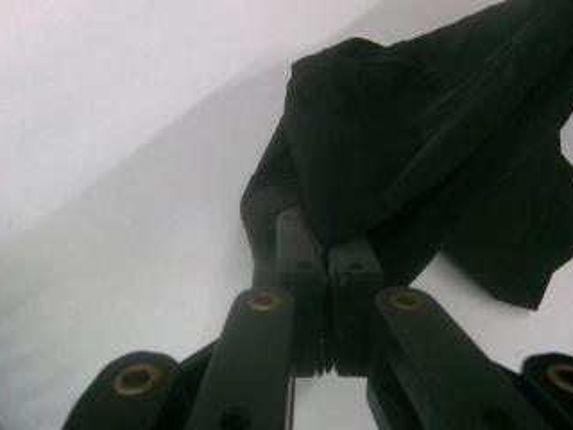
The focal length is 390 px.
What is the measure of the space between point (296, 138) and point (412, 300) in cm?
9.3

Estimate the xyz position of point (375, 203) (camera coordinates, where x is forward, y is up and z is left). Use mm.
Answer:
(117, 3, -26)

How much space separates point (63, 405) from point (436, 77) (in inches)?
9.42

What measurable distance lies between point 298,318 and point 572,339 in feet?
0.897

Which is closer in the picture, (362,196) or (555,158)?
(362,196)

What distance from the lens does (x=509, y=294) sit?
25.6 cm

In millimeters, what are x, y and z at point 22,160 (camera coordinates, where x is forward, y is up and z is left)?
(221, 32, 154)

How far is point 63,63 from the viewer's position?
9.60 inches

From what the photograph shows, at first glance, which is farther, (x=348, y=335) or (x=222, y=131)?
(x=222, y=131)

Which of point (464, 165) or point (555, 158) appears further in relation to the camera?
point (555, 158)

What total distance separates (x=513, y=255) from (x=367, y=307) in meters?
0.225

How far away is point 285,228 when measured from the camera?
107mm

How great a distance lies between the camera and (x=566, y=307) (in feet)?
0.894

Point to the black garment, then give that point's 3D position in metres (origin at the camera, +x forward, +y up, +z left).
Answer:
(434, 153), at (0.137, 0.022, -0.051)

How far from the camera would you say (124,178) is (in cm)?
23.1

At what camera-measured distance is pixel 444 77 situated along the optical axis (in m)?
0.175

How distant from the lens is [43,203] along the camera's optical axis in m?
0.217

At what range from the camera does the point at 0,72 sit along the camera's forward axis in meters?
0.234
